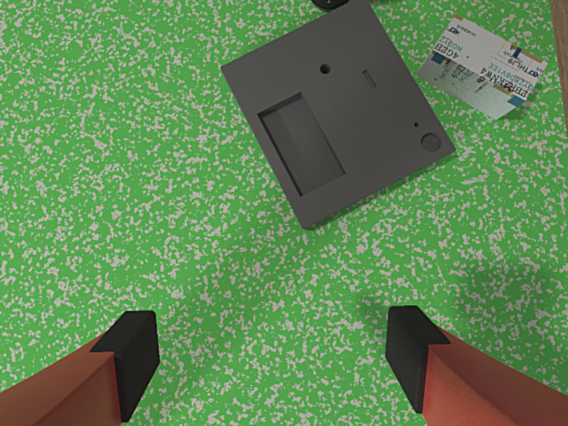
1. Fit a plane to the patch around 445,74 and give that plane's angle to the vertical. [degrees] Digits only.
0
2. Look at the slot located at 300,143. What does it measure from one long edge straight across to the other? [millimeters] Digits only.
54
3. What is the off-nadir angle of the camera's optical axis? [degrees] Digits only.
7
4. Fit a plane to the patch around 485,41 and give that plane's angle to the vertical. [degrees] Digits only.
90
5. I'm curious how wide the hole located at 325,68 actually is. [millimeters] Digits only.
12
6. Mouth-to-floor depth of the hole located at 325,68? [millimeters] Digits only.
17
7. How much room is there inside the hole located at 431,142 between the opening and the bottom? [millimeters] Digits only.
8
